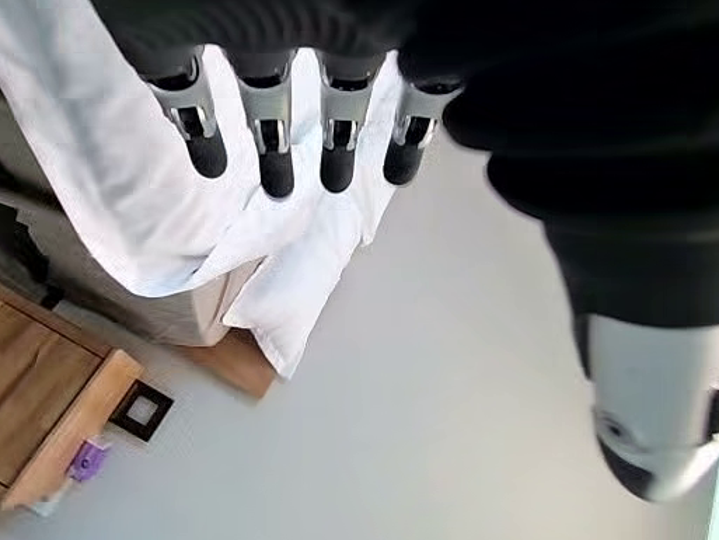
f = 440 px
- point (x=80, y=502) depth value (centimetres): 103.9
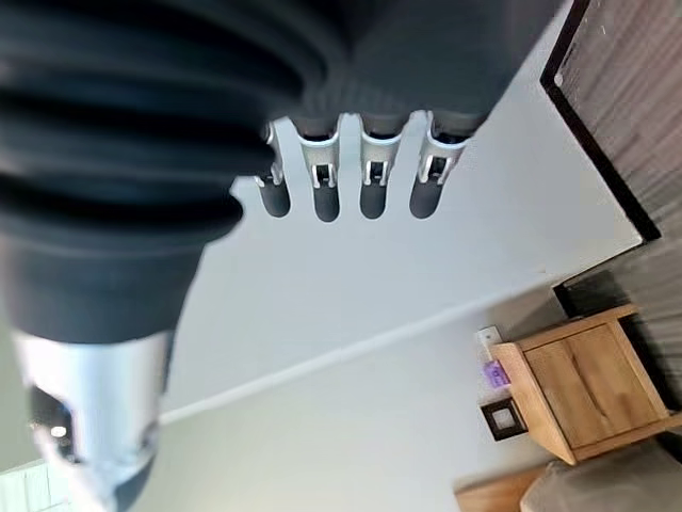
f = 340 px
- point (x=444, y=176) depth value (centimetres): 13.9
